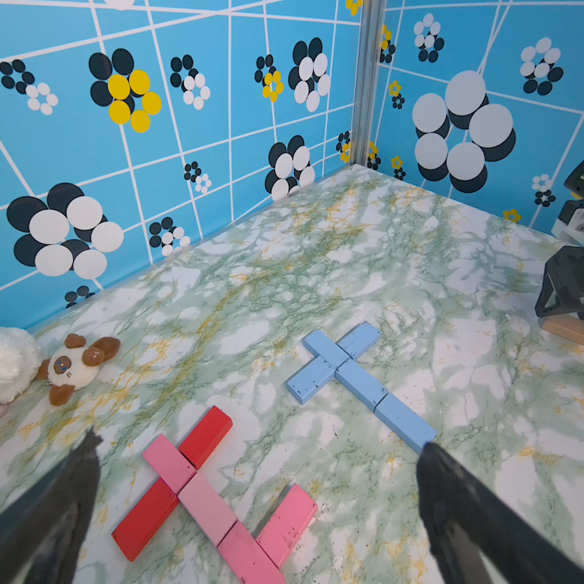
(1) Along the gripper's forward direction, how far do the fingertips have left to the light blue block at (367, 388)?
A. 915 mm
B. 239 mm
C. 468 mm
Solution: B
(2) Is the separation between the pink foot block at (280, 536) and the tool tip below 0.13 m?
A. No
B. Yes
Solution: A
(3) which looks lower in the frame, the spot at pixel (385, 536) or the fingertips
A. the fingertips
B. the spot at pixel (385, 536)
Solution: B
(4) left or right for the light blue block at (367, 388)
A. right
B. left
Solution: A
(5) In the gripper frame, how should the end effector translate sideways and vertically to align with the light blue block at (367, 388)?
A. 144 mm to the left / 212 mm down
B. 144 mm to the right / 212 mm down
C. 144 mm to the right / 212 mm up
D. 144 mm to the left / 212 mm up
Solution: B
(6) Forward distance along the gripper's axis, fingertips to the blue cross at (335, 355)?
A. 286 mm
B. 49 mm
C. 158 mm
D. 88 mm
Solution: A
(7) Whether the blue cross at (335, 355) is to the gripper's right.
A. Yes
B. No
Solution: A
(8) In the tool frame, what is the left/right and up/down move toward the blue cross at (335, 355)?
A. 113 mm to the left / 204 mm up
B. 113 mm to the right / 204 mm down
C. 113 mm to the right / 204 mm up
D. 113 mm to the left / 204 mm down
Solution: B
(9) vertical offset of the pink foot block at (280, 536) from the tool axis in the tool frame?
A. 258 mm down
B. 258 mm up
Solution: A
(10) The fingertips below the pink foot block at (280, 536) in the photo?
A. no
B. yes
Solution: A
